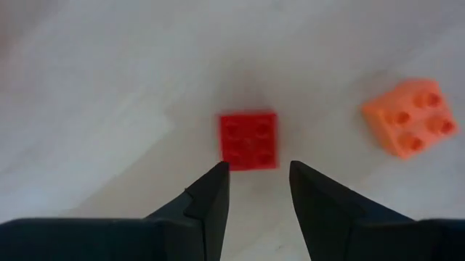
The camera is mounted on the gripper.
If this photo were mirrored horizontally, would the orange block near x=409, y=125 appear to the right or left of the square red block near x=248, y=140?
(a) right (b) left
(b) left
If the camera image is displayed rotated a half-turn, which side, left or right, would the square red block near x=248, y=140 be on relative to the orange block near x=409, y=125?
(a) left (b) right
(b) right
